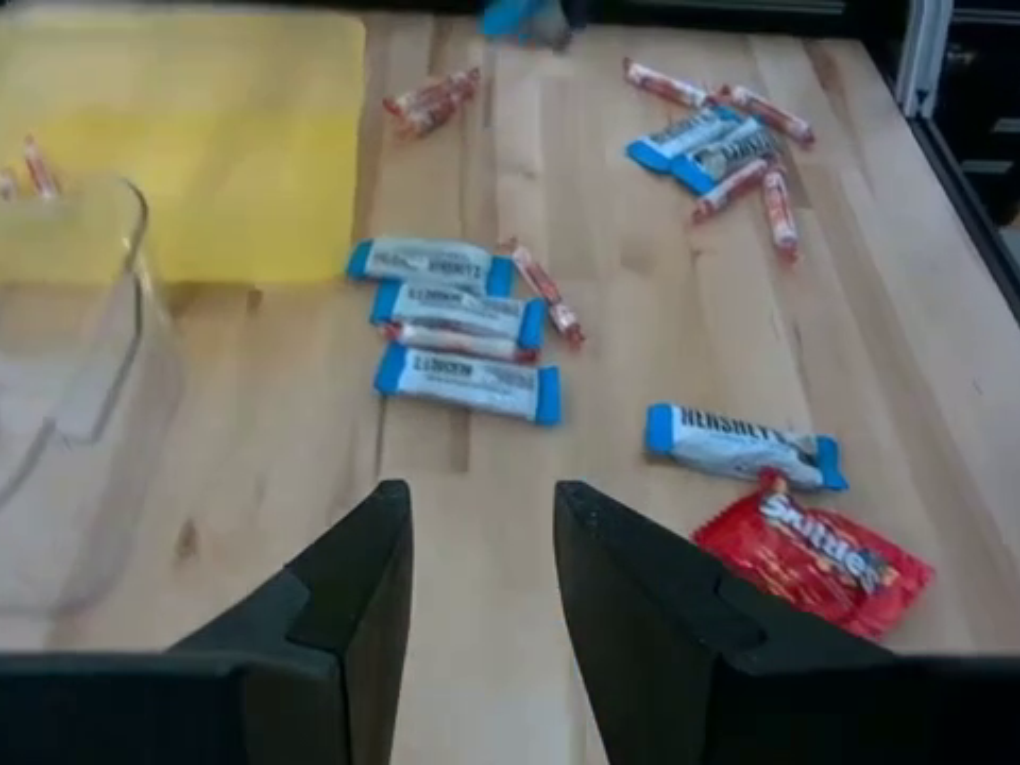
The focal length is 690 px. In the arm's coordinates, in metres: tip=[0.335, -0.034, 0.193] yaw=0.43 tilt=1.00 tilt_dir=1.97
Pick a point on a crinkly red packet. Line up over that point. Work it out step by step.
Crinkly red packet: pixel (802, 551)
Spot straight below the gripper: (429, 747)
Error right in the image ≈ 0.163 m
Error up in the image ≈ 0.073 m
Image right, in the arm's axes = (cos(yaw), sin(yaw)) = (cos(0.43), sin(0.43)) = (0.909, 0.417)
Image up, in the arm's axes = (-sin(yaw), cos(yaw)) = (-0.417, 0.909)
Move = error right * image right + error up * image up = 0.163 * (0.909, 0.417) + 0.073 * (-0.417, 0.909) = (0.118, 0.134) m
New position = tip + move = (0.335, -0.034) + (0.118, 0.134) = (0.453, 0.100) m
Distance to move = sqrt(0.118^2 + 0.134^2) = 0.179 m
Lined up before moving (within 0.02 m)? 0.179 >= 0.02, so no
